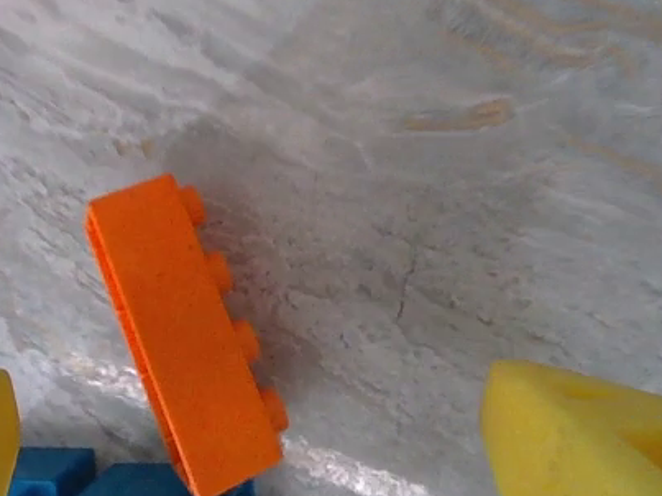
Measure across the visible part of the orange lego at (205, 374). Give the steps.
Actual size ~ 6.4 cm
Edges: (136, 186), (244, 480)
Size in the image = sqrt((244 - 136)**2 + (480 - 186)**2) = 313 px
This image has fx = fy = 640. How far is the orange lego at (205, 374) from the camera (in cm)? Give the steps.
Distance from the camera = focal length * actual size / size in the image = 640 * 6.4 / 313 = 13.1 cm
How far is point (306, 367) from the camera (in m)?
0.155
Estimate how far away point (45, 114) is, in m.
0.177
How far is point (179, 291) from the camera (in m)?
0.134
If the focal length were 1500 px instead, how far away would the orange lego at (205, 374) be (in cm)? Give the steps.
Distance from the camera = focal length * actual size / size in the image = 1500 * 6.4 / 313 = 30.7 cm
